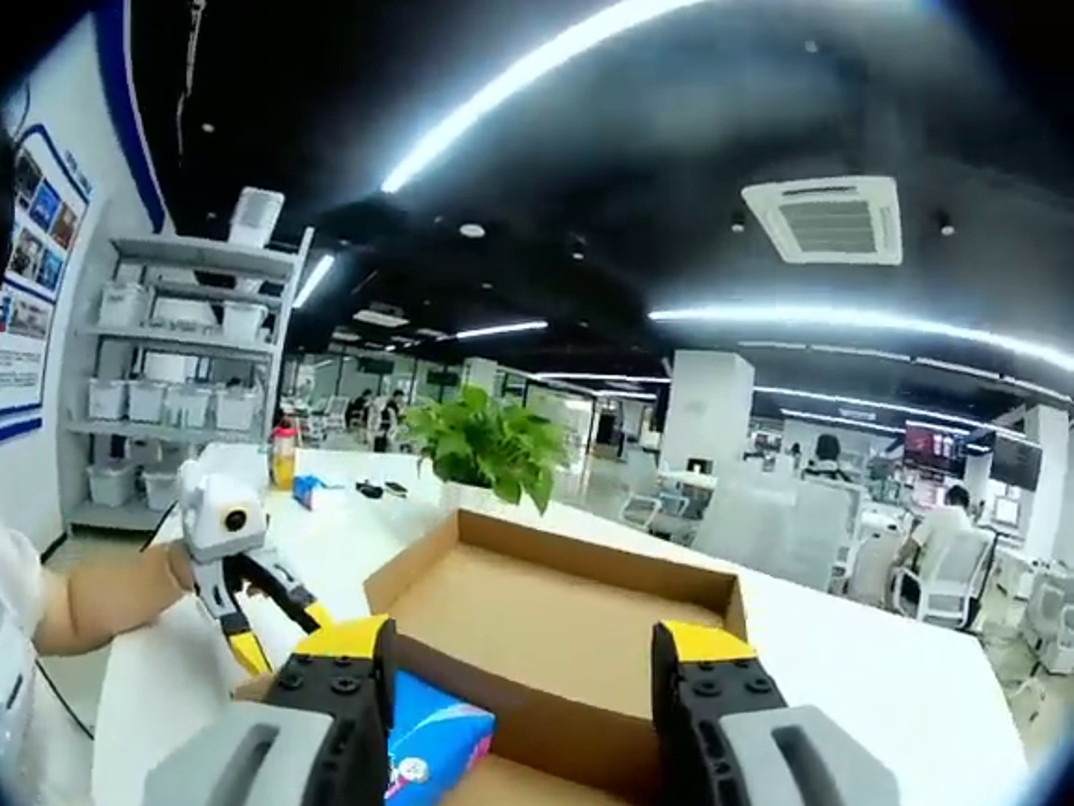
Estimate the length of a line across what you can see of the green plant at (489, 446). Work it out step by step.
True span ~ 34.2 cm
Opposite edges: (409, 411), (553, 474)
Span in pixels = sqrt((553 - 409)**2 + (474 - 411)**2) = 157 px
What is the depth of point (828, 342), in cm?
350.0
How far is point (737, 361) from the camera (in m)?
4.828
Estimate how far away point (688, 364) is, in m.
5.101
